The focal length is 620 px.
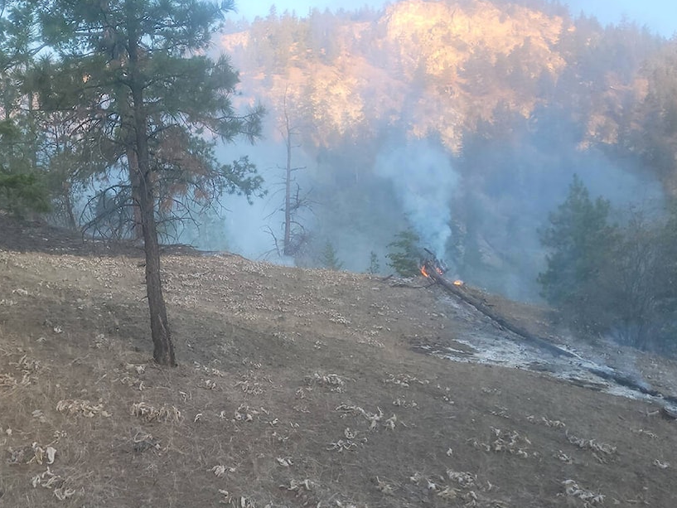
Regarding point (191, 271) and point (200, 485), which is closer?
point (200, 485)

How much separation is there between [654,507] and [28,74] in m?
7.19

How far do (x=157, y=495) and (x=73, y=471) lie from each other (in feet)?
2.34

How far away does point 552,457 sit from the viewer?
616 cm

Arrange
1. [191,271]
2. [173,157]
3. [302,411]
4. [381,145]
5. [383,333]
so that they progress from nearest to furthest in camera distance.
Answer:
[302,411], [173,157], [383,333], [191,271], [381,145]

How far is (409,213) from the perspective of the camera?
43.1m

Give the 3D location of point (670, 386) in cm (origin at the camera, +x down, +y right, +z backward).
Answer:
(233, 584, -1084)

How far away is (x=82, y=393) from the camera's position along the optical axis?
6.05 m

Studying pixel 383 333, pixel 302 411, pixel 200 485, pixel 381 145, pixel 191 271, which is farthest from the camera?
pixel 381 145

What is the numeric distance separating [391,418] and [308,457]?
1.35m

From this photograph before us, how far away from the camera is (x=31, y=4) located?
663 centimetres

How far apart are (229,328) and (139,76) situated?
4.10 meters

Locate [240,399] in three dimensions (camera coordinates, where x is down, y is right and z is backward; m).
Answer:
(1.53, -1.03, -6.62)

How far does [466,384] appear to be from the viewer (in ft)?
27.6

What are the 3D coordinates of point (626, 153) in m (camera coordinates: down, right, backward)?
(-7.62, 21.92, -46.95)

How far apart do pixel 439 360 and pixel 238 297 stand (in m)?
4.66

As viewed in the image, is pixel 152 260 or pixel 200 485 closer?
pixel 200 485

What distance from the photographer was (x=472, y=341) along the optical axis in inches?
481

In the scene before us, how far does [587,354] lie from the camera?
13.0m

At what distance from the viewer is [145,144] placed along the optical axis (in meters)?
6.96

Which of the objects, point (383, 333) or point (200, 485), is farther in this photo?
point (383, 333)

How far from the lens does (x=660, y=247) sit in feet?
56.1

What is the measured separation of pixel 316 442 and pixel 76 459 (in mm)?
2037
